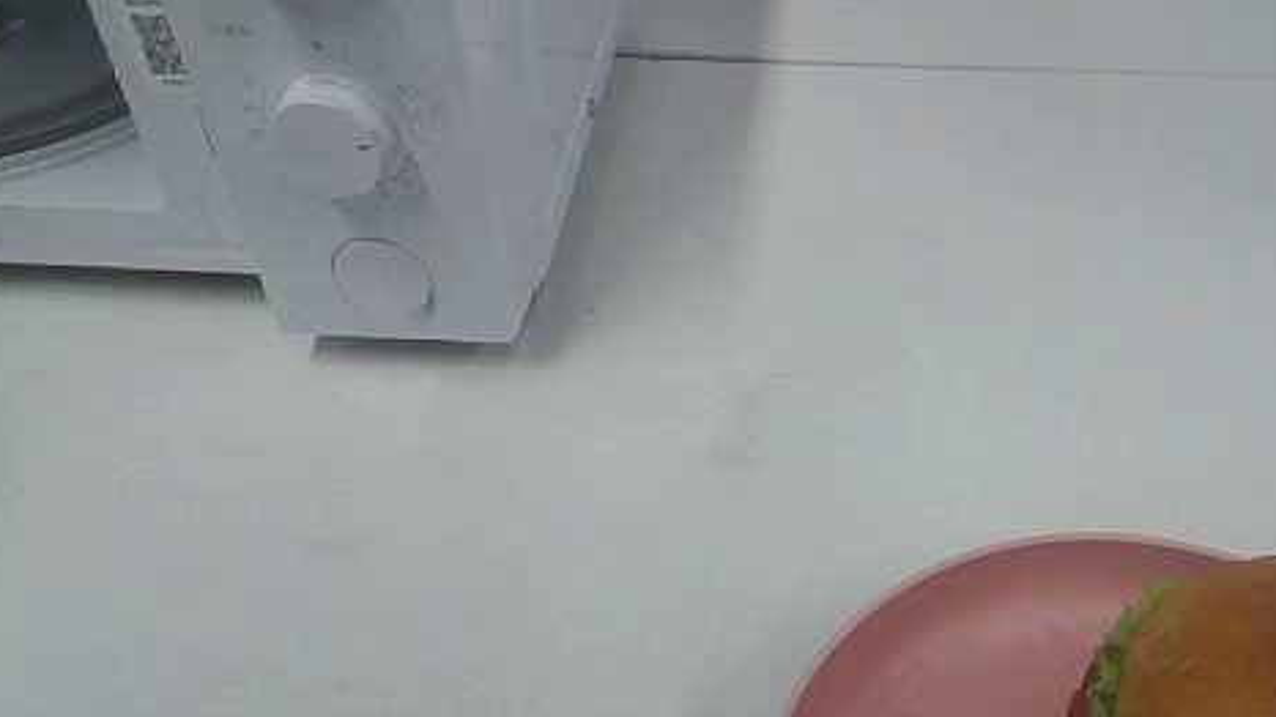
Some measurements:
Input: How broad is the round button at (379, 275)?
1) 17 centimetres 2) 2 centimetres 3) 8 centimetres 4) 4 centimetres
Output: 4
Input: Can you tell how far the microwave is from the camera?
1) 44 centimetres 2) 28 centimetres
Output: 1
